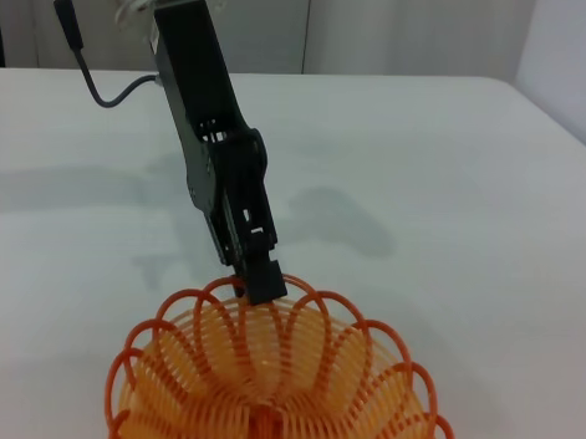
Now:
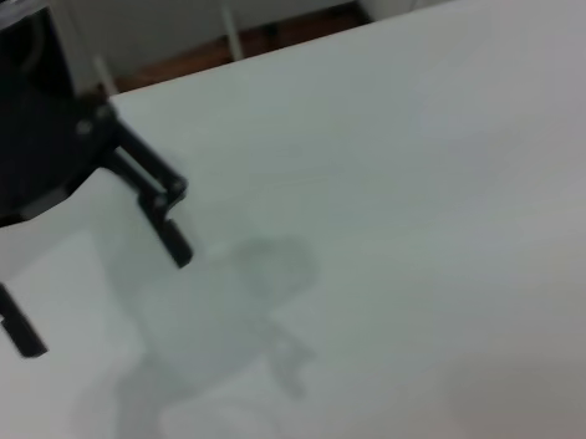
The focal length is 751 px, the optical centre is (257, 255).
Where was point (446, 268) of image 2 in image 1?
[348, 226]
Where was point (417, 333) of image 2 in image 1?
[318, 259]
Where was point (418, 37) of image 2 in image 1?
[352, 91]
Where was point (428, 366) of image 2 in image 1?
[323, 279]
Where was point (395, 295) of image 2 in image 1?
[305, 234]
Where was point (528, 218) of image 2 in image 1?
[416, 210]
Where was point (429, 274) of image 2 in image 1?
[335, 228]
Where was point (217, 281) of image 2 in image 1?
[160, 200]
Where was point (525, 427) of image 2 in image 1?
[390, 324]
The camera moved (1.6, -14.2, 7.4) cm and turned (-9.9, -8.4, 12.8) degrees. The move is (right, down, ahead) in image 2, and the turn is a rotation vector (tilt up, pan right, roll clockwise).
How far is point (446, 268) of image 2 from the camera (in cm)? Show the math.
Match in image 1: (348, 226)
Lens distortion: small
Without the rotation = (348, 226) rotated by (9.9, 8.4, -12.8) degrees = (441, 58)
Shift in y = 58 − 268 = -210 px
Pixels from centre = 58 − 255 = -197 px
Depth = (focal length × move down − pixels from centre × move ahead) ÷ shift = (751 × (-14.2) − (-197) × 7.4) ÷ (-210) = (-10664.2 − (-1457.8)) ÷ (-210) = -9206.4 ÷ (-210) = 43.8 cm
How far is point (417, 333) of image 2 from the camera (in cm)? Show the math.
Match in image 1: (318, 259)
Lens distortion: small
Without the rotation = (318, 259) rotated by (9.9, 8.4, -12.8) degrees = (417, 101)
Shift in y = 101 − 333 = -232 px
Pixels from centre = 101 − 255 = -154 px
Depth = (focal length × move down − pixels from centre × move ahead) ÷ shift = (751 × (-14.2) − (-154) × 7.4) ÷ (-232) = (-10664.2 − (-1139.6)) ÷ (-232) = -9524.6 ÷ (-232) = 41.1 cm
